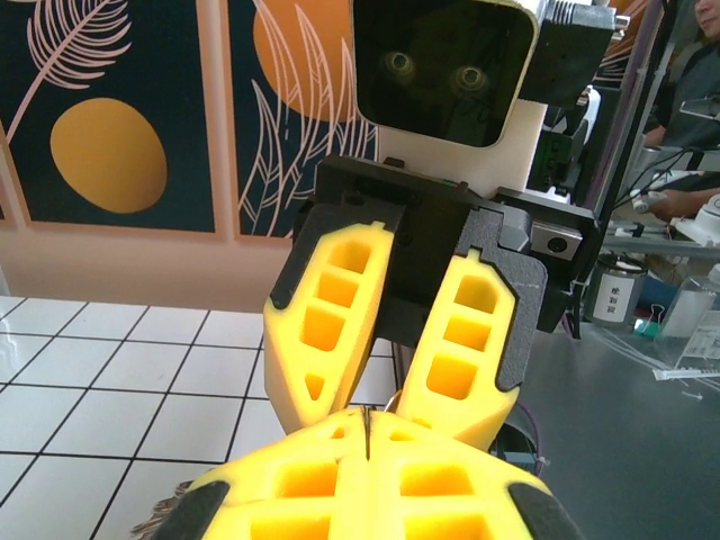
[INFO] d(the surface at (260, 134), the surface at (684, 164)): 64 cm
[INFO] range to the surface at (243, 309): 81 cm
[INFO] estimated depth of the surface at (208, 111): 66 cm
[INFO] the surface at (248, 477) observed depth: 7 cm
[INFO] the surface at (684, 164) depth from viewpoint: 67 cm
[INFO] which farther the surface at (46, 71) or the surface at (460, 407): The surface at (46, 71)
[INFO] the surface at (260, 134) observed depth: 67 cm
